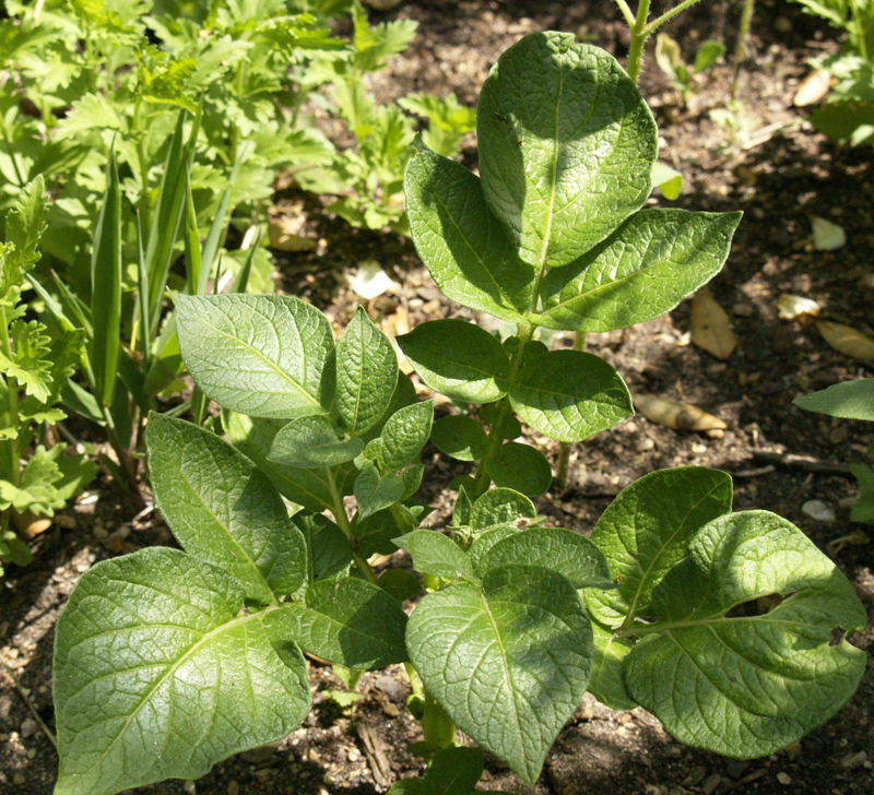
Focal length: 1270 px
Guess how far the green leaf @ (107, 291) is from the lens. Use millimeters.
461 mm
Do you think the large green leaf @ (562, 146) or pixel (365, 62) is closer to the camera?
the large green leaf @ (562, 146)
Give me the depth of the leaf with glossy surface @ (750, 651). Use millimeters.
376 mm
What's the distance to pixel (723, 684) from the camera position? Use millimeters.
372 mm
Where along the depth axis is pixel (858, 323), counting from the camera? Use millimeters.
578 mm
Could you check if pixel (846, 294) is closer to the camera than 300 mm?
no
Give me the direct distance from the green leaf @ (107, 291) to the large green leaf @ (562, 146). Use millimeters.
175 mm
